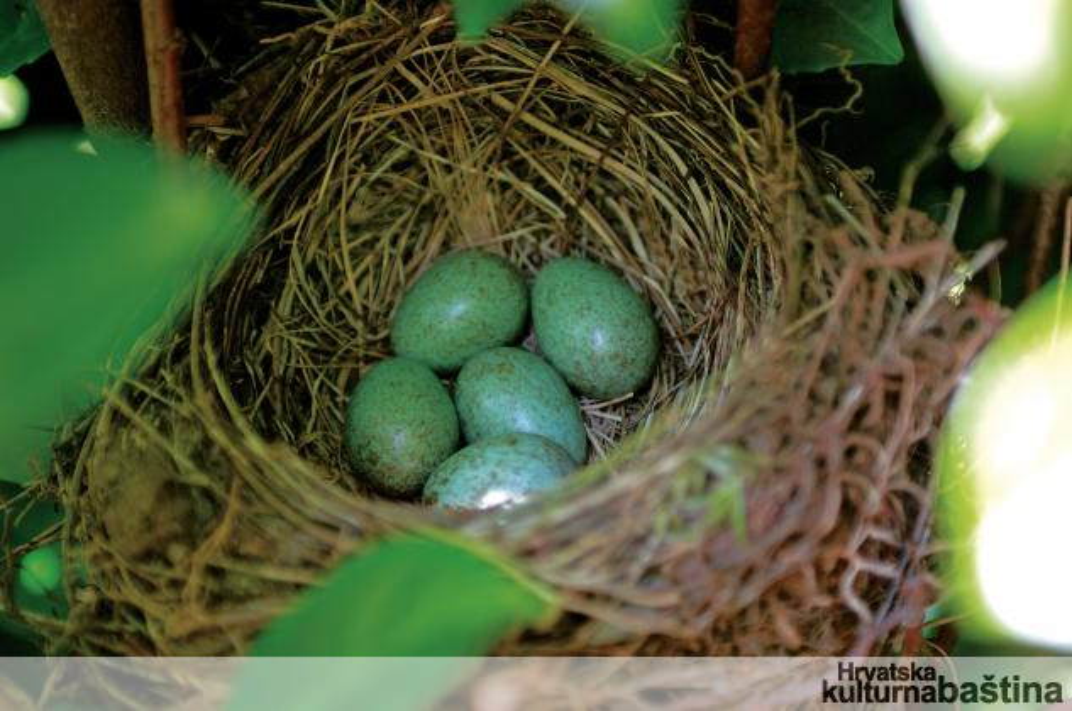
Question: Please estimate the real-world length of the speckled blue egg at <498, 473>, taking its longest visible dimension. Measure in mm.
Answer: 28 millimetres

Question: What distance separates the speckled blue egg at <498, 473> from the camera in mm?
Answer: 332 millimetres

